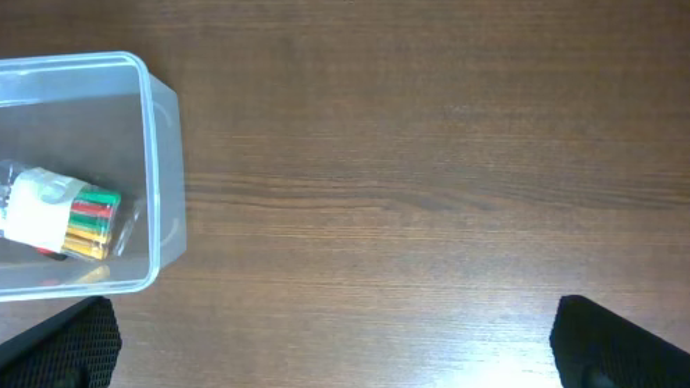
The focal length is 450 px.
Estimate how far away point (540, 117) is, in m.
0.433
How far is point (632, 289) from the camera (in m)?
0.421
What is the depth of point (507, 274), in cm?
42.7
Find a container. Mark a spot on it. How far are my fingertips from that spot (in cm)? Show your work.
Where the fingertips would meet: pixel (327, 320), depth ≈ 9.5 cm
Container: pixel (71, 114), depth ≈ 45.1 cm
Forward = object depth − fingertip depth = 45.1 − 9.5 = 35.6 cm
Right of the fingertips ≈ -25.8 cm
Down from the fingertips ≈ -7.5 cm
Distance = √(forward² + right² + down²) = √(35.6² + (-25.8)² + (-7.5)²) = 44.6 cm
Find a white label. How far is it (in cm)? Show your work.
Pixel: (43, 189)
Edge pixels: (30, 244), (52, 172)
Size in the image = √((52 − 30)² + (244 − 172)²) = 75 px
Actual size ≈ 6.6 cm
Distance = focal length × actual size / size in the image = 450 × 6.6 / 75 = 39.6 cm
